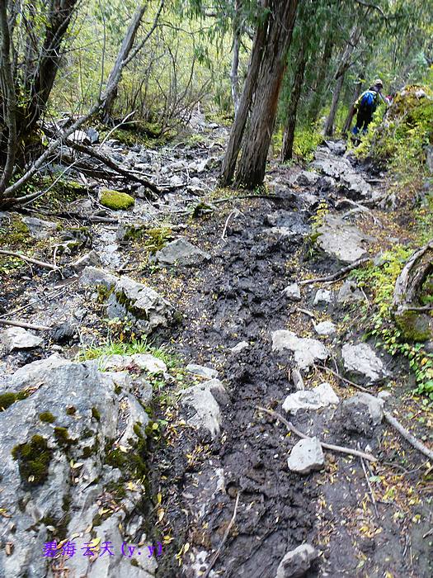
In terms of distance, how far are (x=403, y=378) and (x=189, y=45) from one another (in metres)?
16.4

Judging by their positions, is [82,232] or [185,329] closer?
[185,329]

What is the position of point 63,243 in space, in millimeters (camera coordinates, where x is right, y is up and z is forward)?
(-2265, 679, 5176)

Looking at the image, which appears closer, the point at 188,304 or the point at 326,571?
the point at 326,571

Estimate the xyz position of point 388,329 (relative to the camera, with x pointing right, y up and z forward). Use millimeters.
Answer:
(1614, -376, 3281)

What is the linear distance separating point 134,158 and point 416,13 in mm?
7565

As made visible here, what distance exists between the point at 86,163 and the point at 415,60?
13.8 m

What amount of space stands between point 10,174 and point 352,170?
27.4ft

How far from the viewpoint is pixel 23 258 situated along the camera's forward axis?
459 centimetres

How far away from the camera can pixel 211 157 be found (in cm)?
1185

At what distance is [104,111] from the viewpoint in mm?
12180

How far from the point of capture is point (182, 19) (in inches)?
328

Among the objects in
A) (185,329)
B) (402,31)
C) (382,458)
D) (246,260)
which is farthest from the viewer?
(402,31)

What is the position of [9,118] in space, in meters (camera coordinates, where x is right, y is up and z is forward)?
(-2.31, 1.90, 3.90)

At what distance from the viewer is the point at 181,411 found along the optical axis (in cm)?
263

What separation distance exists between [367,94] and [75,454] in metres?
13.6

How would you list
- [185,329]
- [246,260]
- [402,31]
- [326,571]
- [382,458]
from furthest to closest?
[402,31], [246,260], [185,329], [382,458], [326,571]

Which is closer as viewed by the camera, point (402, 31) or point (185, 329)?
point (185, 329)

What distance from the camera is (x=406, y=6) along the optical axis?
7.16 metres

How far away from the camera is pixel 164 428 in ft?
8.12

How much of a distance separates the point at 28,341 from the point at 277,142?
1239 centimetres

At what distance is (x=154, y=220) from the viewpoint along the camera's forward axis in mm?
6688

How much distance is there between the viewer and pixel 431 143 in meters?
6.95
